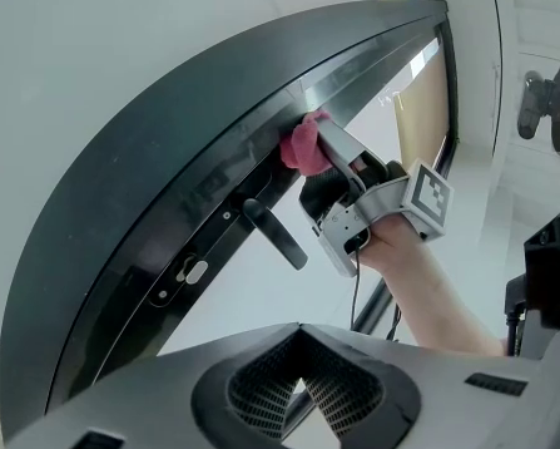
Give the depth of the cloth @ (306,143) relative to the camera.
I'd say 200 mm.

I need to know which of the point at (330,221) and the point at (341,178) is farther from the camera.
It's the point at (341,178).

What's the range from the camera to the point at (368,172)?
The point at (368,172) sits about 181 mm away.

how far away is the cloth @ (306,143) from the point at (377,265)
Close to 158 mm.

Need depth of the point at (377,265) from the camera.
188 mm, roughly.

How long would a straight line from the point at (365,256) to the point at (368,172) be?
It comes to 91 mm.

